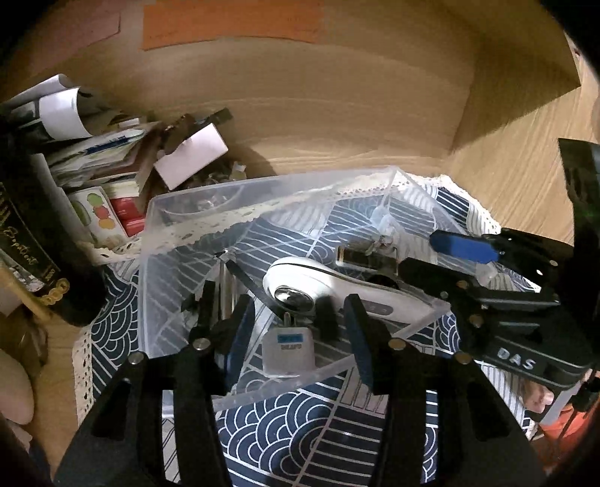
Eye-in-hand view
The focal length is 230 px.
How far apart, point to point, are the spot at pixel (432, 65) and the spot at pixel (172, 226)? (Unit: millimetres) About 421 mm.
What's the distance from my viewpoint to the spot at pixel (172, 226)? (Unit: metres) About 0.193 m.
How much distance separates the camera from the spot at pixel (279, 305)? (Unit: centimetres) About 17.3 cm.
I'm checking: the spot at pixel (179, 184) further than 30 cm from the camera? No.
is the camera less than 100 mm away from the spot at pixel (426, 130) No.
